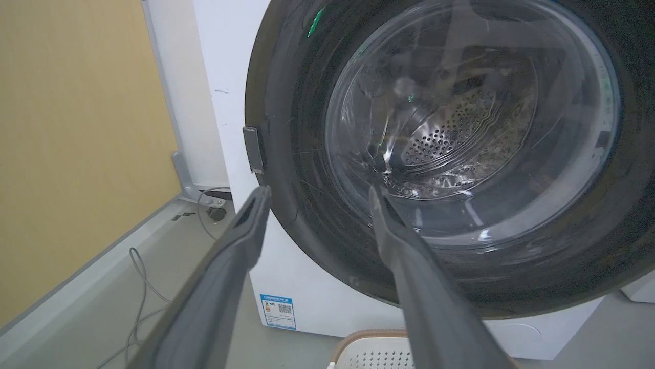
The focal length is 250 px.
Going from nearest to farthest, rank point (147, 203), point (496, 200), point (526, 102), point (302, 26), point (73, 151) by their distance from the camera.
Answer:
point (302, 26)
point (526, 102)
point (496, 200)
point (73, 151)
point (147, 203)

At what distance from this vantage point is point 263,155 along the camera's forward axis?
12.29 inches

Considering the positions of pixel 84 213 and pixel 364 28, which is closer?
pixel 364 28

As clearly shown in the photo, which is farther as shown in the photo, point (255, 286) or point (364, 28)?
point (255, 286)

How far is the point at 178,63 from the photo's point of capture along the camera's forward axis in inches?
33.12

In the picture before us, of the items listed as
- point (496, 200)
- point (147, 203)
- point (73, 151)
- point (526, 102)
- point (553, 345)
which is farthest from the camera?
point (147, 203)

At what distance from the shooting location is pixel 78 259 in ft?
2.184

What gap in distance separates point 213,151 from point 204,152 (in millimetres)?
38

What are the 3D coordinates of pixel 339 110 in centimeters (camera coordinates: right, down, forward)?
(1.9, -8.9, 32.2)

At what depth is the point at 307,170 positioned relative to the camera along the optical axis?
1.105 ft

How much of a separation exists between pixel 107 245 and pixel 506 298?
100.4 centimetres

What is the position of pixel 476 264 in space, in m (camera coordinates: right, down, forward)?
(0.215, 0.122, 0.348)

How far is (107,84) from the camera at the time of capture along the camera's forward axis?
695mm

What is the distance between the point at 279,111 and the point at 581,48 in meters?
0.336

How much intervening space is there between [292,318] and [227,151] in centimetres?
37.8

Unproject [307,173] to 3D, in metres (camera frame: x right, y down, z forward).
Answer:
(-0.023, -0.006, 0.338)

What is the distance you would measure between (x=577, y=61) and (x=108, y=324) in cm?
102.2

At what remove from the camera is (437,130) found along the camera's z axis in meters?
0.349

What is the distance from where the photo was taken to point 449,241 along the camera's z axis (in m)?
0.373

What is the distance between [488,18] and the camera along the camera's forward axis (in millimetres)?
254

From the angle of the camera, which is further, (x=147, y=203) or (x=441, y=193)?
(x=147, y=203)

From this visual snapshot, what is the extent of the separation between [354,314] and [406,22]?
19.06 inches

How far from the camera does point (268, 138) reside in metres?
0.305
